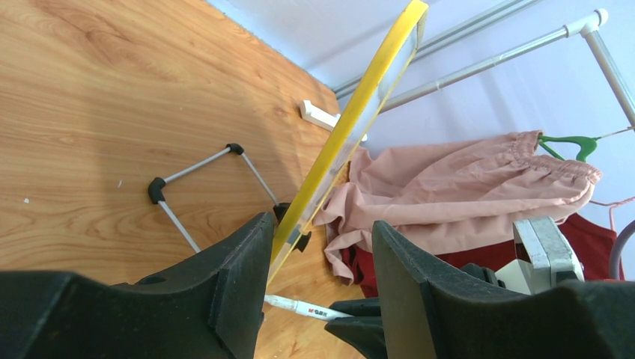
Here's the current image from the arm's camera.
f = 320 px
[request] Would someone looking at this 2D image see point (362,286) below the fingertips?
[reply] Yes
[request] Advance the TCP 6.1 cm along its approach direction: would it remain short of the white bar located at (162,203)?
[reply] Yes
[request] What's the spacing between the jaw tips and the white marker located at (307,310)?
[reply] 13 cm
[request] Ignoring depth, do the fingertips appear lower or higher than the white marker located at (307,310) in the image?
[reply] Higher
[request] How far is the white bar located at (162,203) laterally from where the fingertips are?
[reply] 14 cm to the left
